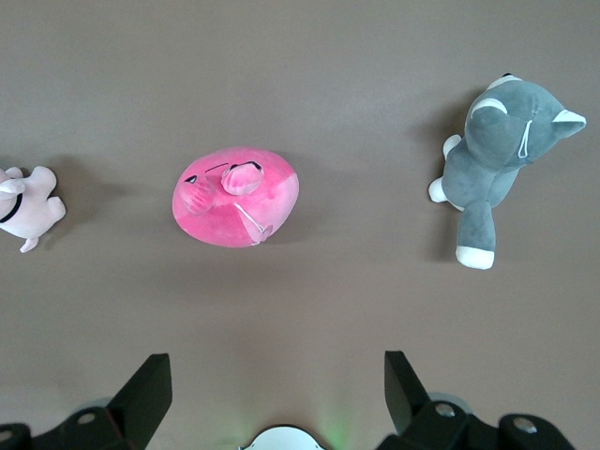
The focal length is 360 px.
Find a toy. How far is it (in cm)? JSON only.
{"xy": [236, 194], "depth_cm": 44.5}
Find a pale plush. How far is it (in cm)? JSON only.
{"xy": [28, 213], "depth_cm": 57.5}
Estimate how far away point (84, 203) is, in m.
0.637
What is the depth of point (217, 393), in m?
0.705
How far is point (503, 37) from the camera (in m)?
0.560
